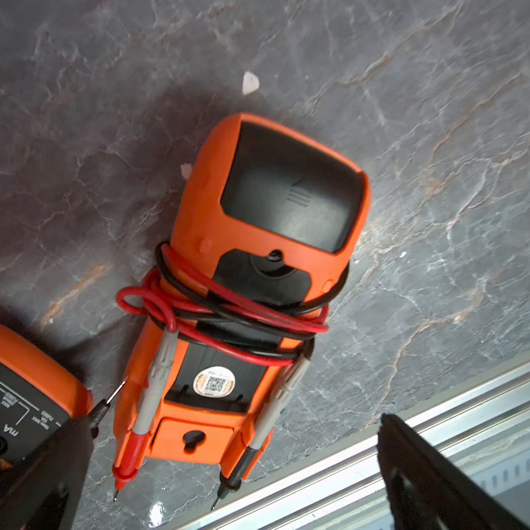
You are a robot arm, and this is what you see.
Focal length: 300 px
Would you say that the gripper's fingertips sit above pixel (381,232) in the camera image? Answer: no
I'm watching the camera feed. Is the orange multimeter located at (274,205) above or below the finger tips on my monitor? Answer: above
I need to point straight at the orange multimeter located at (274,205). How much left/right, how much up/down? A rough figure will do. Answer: right 1 inch, up 2 inches
